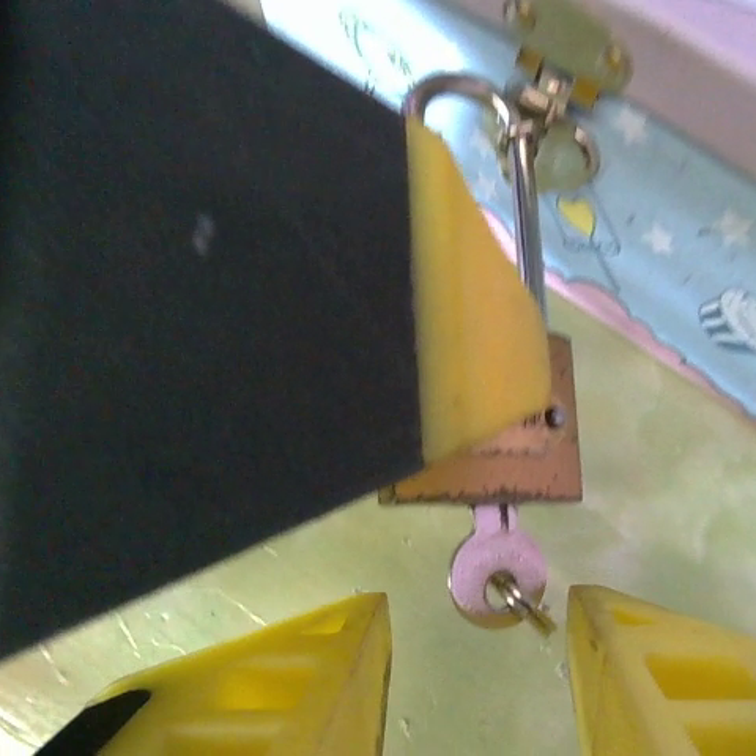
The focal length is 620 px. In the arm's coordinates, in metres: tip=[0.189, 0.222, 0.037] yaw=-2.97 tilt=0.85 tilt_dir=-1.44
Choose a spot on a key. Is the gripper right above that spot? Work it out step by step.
Key: pixel (495, 574)
Spot straight below the gripper: (479, 619)
Error right in the picture ≈ 0.002 m
Error up in the picture ≈ 0.006 m
Picture right, in the arm's axes = (cos(yaw), sin(yaw)) = (cos(-2.97), sin(-2.97)) = (-0.985, -0.171)
Picture up, in the arm's axes = (-sin(yaw), cos(yaw)) = (0.171, -0.985)
Move = error right × picture right + error up × picture up = 0.002 × (-0.985, -0.171) + 0.006 × (0.171, -0.985) = (-0.001, -0.006) m
New position = tip + move = (0.189, 0.222) + (-0.001, -0.006) = (0.188, 0.216) m
Length of the move = √((-0.001)² + (-0.006)²) = 0.006 m
Lined up (within 0.02 m)? 0.006 < 0.02, so yes
